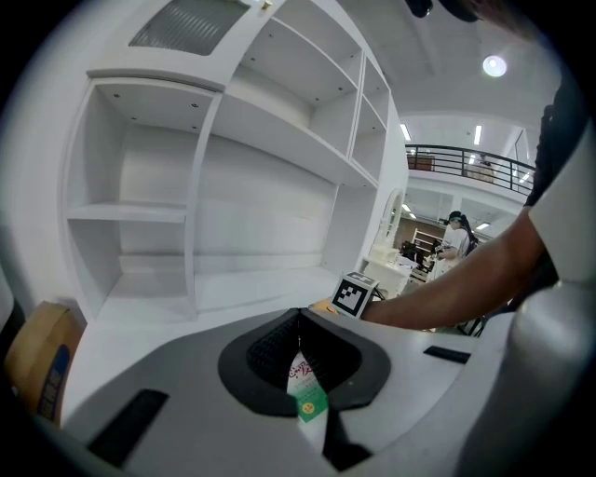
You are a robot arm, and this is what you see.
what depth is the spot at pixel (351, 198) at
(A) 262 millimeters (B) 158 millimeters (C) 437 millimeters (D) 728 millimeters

D

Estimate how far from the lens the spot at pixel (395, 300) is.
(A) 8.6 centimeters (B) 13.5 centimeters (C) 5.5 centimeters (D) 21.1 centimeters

D

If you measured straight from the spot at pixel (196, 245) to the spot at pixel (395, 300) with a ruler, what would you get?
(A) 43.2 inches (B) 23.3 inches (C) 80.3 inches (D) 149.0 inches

B

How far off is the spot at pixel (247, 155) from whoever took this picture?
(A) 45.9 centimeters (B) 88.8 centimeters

A

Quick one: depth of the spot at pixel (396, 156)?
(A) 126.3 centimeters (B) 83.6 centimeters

A

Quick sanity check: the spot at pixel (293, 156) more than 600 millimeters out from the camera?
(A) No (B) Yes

A

